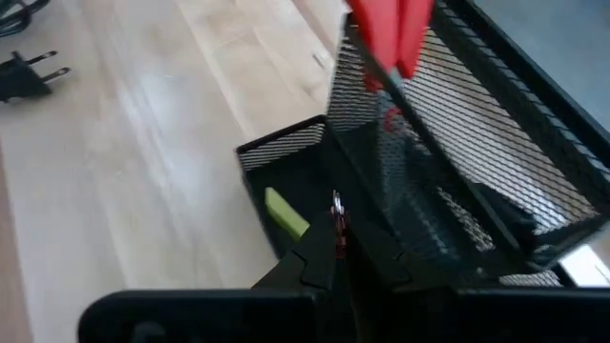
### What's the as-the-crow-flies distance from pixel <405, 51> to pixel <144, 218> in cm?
16.0 cm

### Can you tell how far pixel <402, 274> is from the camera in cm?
6.3 cm

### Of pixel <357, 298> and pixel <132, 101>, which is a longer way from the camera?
pixel <132, 101>

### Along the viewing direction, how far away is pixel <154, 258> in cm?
16.6 cm

